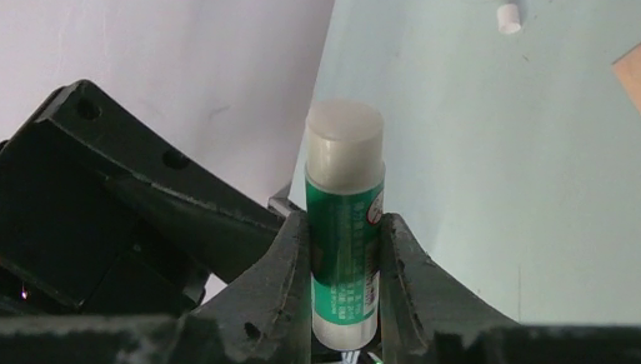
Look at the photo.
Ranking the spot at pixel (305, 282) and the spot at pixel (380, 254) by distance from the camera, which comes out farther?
The spot at pixel (380, 254).
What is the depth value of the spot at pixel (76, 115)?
About 17.9 centimeters.
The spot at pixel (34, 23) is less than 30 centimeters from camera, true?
No.
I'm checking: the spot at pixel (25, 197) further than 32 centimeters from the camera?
No.
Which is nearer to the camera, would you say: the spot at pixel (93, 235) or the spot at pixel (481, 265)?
The spot at pixel (93, 235).
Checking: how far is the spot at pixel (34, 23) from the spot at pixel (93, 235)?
About 55.7 centimeters.
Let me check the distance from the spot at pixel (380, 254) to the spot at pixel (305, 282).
About 3.0 centimeters.
